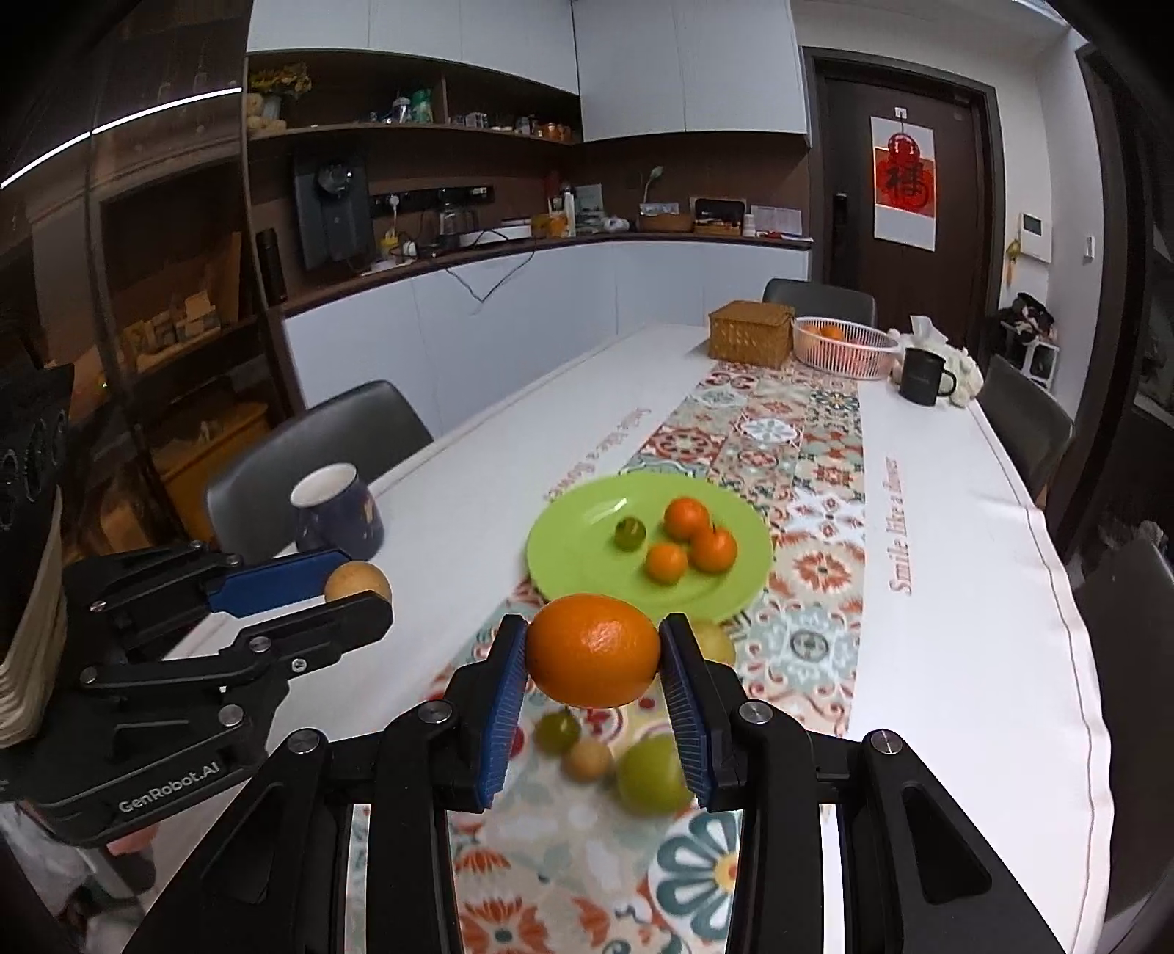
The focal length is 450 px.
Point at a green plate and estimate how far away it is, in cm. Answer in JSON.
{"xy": [572, 555], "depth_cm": 41.2}
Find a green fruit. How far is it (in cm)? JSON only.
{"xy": [650, 780], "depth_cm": 20.5}
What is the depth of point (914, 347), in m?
0.762
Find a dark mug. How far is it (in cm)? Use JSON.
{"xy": [336, 508], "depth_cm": 38.4}
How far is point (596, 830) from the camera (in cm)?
21.6
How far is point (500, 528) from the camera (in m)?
0.467
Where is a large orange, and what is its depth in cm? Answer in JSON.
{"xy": [593, 650], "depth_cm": 10.8}
